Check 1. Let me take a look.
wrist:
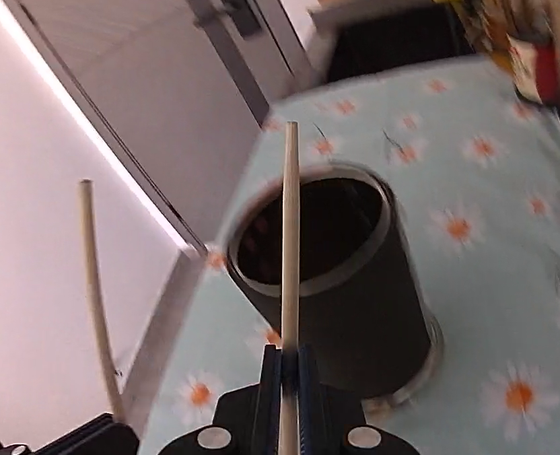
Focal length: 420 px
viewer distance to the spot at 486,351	29.1 cm
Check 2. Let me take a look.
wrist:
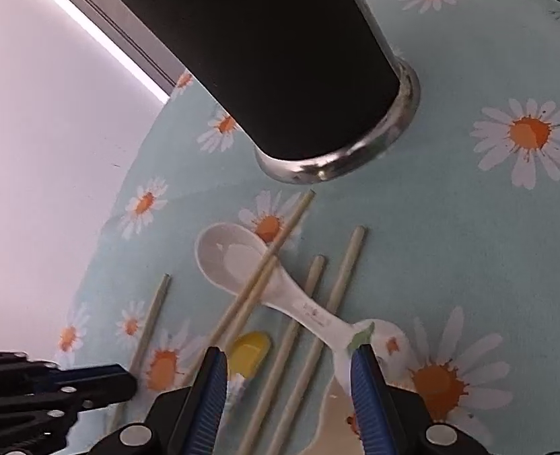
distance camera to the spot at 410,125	22.3 cm
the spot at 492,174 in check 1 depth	42.0 cm
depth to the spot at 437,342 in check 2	15.3 cm
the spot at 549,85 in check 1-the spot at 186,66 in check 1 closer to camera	the spot at 549,85 in check 1
